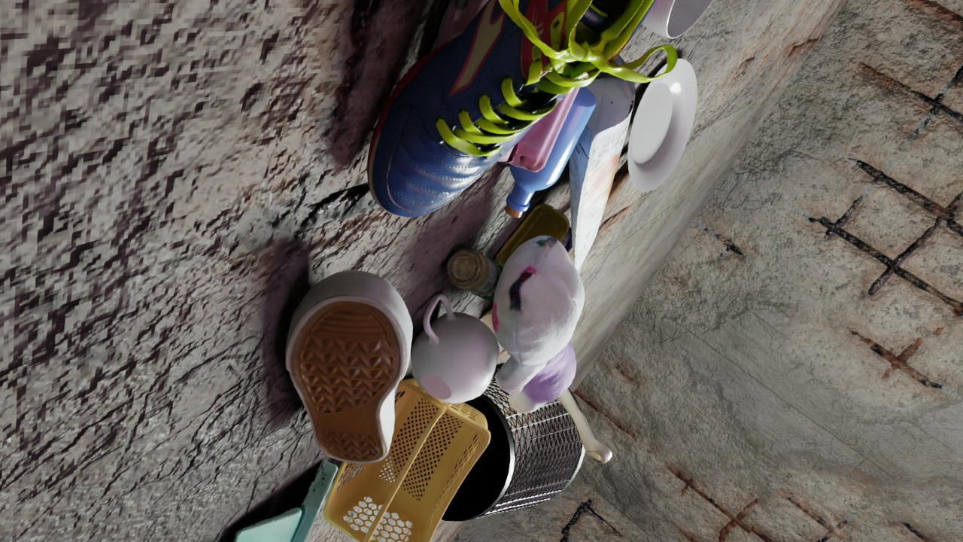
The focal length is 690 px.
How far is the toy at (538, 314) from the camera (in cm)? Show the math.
Edge pixels: (547, 235), (524, 413)
True size across the line of sight ≈ 18.7 cm
Size in pixels = sqrt((547 - 524)^2 + (413 - 235)^2) = 179 px
Distance = focal length * true size / size in pixels = 690 * 18.7 / 179 = 72.1 cm
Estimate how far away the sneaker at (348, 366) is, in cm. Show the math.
Edge pixels: (365, 271), (325, 454)
True size across the line of sight ≈ 14.7 cm
Size in pixels = sqrt((365 - 325)^2 + (454 - 271)^2) = 187 px
Distance = focal length * true size / size in pixels = 690 * 14.7 / 187 = 54.2 cm
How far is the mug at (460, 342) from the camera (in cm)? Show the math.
Edge pixels: (418, 334), (490, 383)
True size across the line of sight ≈ 9.0 cm
Size in pixels = sqrt((490 - 418)^2 + (383 - 334)^2) = 87 px
Distance = focal length * true size / size in pixels = 690 * 9.0 / 87 = 71.4 cm
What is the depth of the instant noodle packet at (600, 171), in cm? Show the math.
Edge pixels: (622, 80), (577, 269)
True size across the line of sight ≈ 20.8 cm
Size in pixels = sqrt((622 - 577)^2 + (269 - 80)^2) = 194 px
Distance = focal length * true size / size in pixels = 690 * 20.8 / 194 = 74.0 cm
